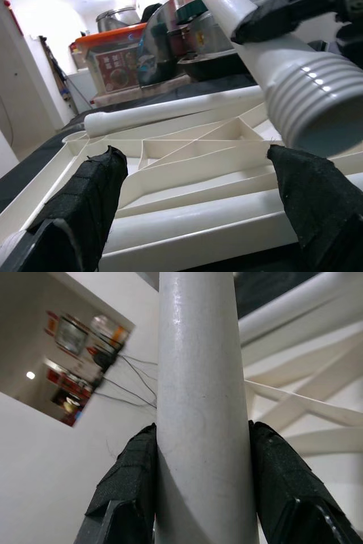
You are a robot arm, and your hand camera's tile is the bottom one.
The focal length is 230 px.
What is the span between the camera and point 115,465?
7.3 centimetres

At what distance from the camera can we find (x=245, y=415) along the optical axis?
0.287 ft

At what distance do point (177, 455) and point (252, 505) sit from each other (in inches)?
1.21

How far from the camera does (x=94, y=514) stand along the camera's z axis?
0.061m

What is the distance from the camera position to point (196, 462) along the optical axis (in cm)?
7.5

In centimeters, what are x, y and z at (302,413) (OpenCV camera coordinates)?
(11.0, 0.6, 21.0)

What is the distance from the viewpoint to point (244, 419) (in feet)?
0.279

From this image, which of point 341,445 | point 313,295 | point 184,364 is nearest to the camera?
point 184,364

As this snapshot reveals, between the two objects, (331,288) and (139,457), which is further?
(331,288)

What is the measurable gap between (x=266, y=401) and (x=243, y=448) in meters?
0.194

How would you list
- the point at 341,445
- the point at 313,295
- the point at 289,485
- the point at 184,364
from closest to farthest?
the point at 289,485 → the point at 184,364 → the point at 341,445 → the point at 313,295

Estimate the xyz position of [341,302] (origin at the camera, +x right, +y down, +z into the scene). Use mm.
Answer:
(150, -98, 216)

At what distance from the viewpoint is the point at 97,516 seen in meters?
0.061

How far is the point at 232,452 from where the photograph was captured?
3.05 inches

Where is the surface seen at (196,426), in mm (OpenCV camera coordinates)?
(5, 7, 78)

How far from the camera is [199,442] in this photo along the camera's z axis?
3.02 inches

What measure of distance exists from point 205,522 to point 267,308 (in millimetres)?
289

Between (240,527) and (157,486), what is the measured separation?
0.098 feet

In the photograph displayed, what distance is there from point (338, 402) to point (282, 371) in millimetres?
85

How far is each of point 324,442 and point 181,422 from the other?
0.146m

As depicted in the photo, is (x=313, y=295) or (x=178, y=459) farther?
(x=313, y=295)

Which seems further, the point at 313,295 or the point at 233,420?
the point at 313,295

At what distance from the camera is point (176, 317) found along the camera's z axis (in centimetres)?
9.1
